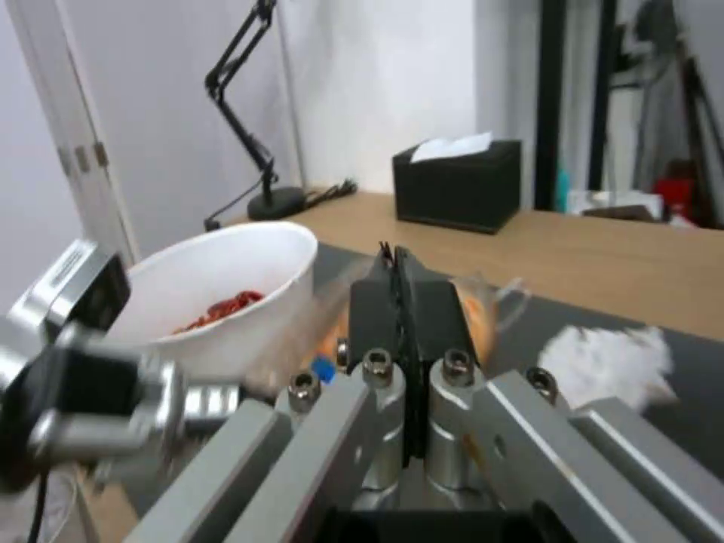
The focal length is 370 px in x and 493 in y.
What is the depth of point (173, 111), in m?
0.974
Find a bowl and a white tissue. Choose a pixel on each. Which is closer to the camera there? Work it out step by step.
Bowl: pixel (262, 257), depth ≈ 45.2 cm
White tissue: pixel (438, 148), depth ≈ 65.4 cm
Comparison: 45.2 < 65.4
Answer: bowl
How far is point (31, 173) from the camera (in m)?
0.806
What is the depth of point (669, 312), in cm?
37.7
